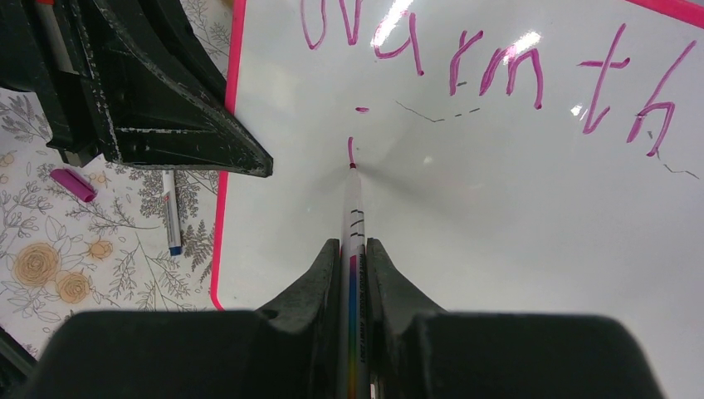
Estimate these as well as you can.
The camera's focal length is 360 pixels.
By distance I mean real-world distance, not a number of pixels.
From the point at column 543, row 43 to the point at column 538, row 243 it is 105 millimetres.
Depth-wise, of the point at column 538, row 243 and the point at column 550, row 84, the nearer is the point at column 550, row 84.
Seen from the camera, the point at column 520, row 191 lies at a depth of 184 millimetres.
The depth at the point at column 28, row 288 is 320 millimetres.
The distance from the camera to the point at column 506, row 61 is 156 millimetres.
